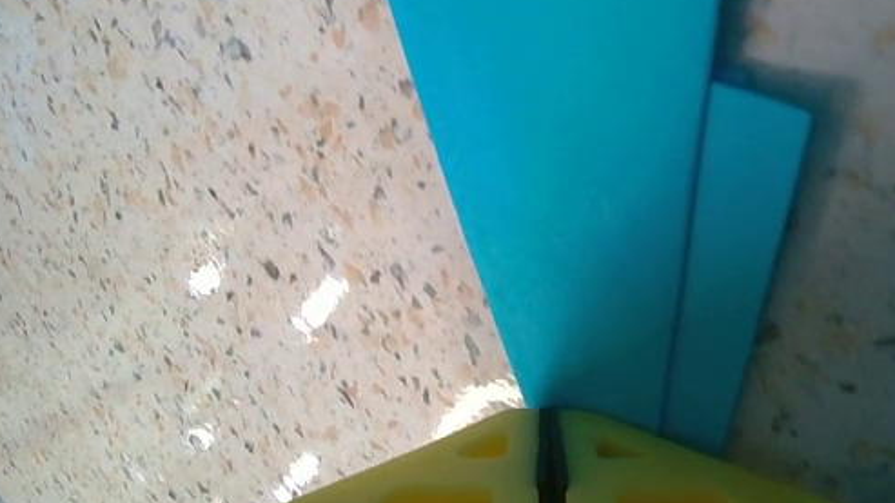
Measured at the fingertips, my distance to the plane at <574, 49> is 2 in.
